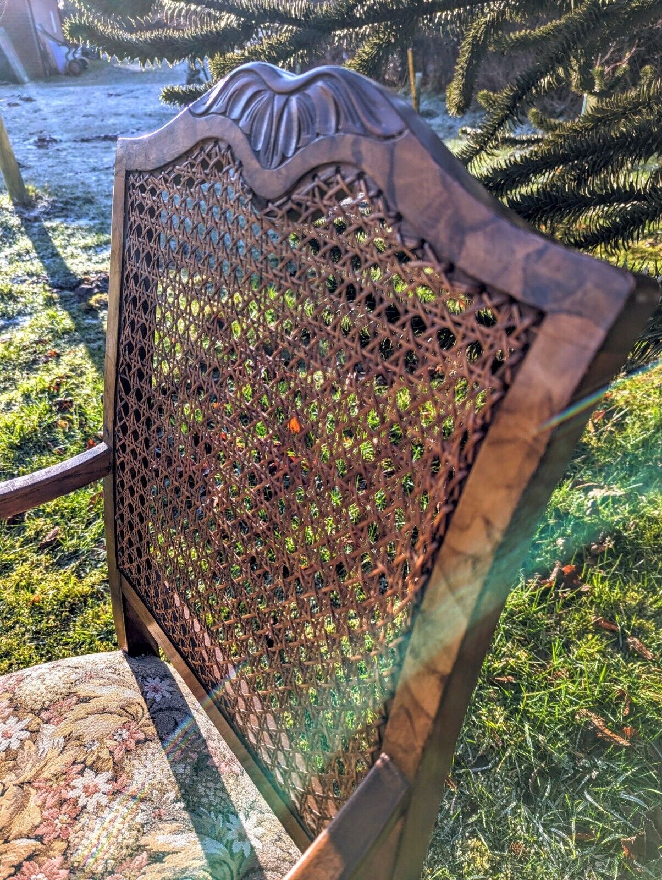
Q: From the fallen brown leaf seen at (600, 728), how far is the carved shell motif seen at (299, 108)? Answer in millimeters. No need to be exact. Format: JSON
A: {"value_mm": 809}
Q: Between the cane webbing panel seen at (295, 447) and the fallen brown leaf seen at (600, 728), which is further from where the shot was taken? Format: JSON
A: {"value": "fallen brown leaf"}
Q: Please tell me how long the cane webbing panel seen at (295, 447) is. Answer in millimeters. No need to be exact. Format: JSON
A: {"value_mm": 448}
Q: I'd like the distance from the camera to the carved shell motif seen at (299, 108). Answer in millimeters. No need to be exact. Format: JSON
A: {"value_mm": 555}
